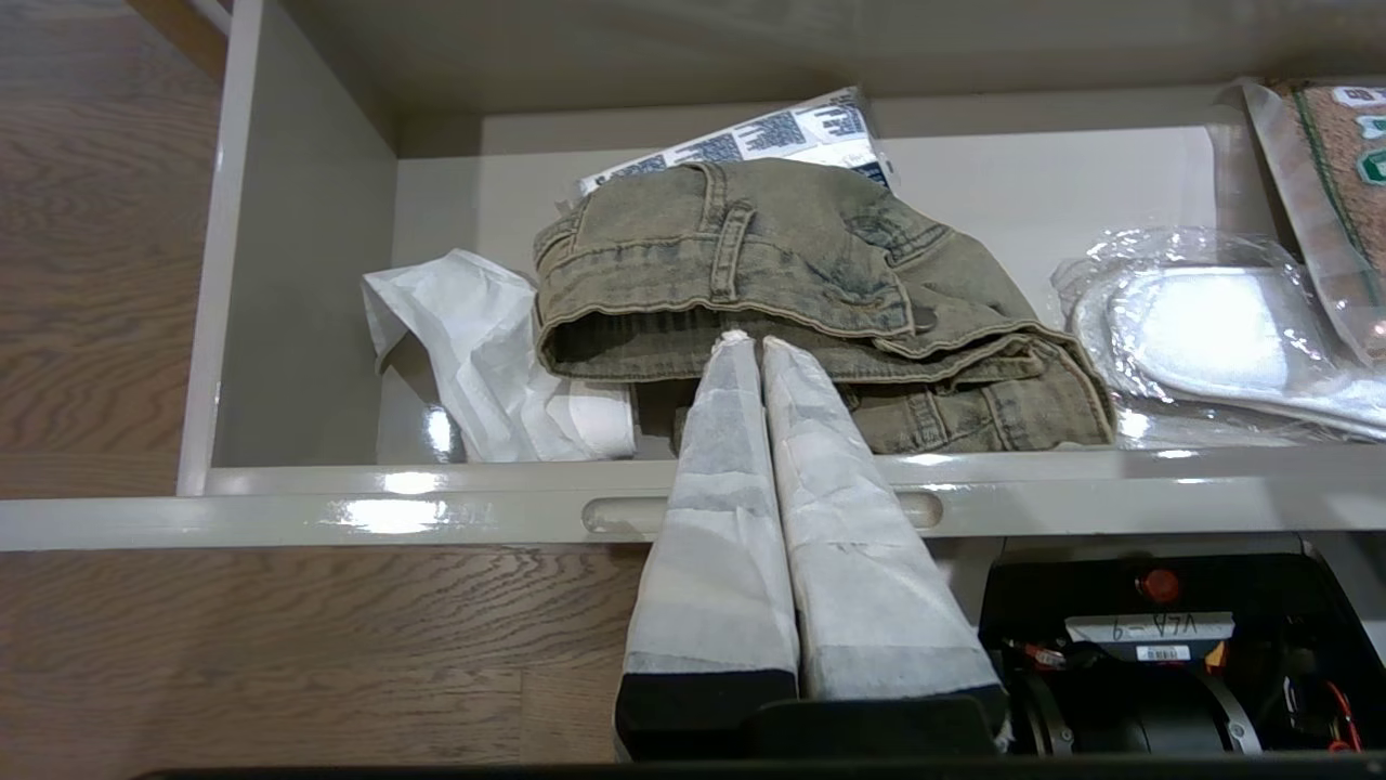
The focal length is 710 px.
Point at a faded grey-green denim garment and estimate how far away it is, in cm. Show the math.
Position in the image: (781, 260)
Edge pixels: (541, 233), (1095, 368)
Size in the image = √((1095 − 541)² + (368 − 233)²) = 570 px
Physical size ≈ 28.0 cm
Distance = focal length × physical size / size in the image = 710 × 28.0 / 570 = 34.9 cm
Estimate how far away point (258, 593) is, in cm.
85.7
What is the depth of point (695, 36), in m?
0.436
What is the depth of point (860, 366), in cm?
31.3
